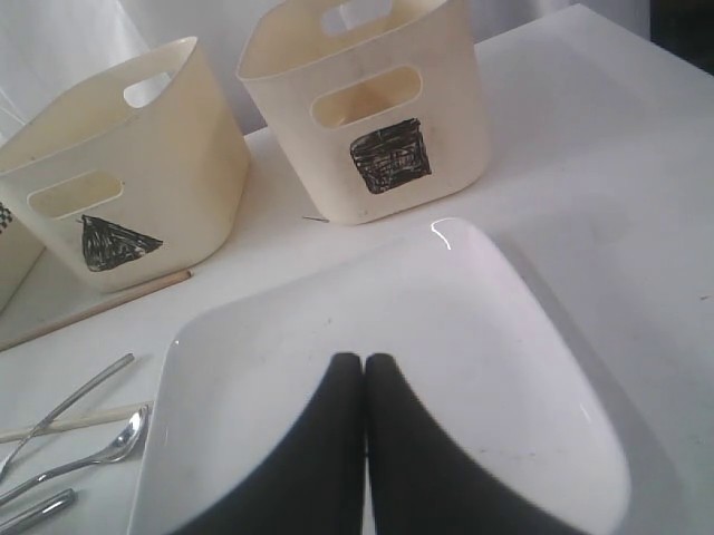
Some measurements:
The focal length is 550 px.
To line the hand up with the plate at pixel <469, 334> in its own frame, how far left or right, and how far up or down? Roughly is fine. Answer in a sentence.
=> In gripper coordinates, pointing the fingers straight at the plate at pixel <469, 334> calls for a shift of 0.07 m to the right and 0.09 m down.
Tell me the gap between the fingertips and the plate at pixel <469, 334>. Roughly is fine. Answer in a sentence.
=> The fingertips are 0.22 m from the plate at pixel <469, 334>.
